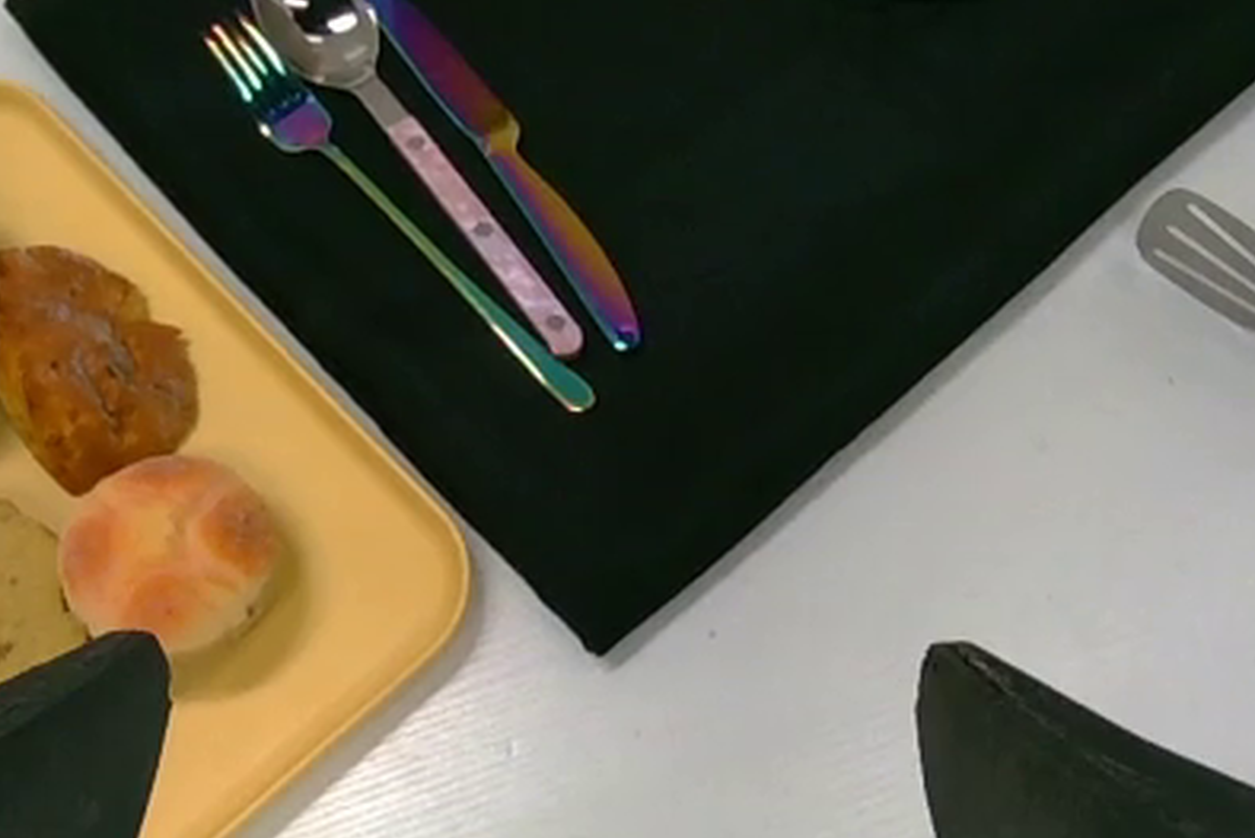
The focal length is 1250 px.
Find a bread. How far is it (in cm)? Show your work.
Position in the image: (173, 552)
Endpoints: (95, 484), (241, 630)
Size in the image = √((241 - 95)² + (630 - 484)²) = 206 px
Physical size ≈ 6.3 cm
Distance = focal length × physical size / size in the image = 1250 × 6.3 / 206 = 38.2 cm
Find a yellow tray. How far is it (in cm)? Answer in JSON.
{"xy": [355, 587], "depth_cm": 39.7}
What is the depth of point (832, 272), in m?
0.433
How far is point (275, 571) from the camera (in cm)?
38.2
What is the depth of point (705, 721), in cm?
37.9
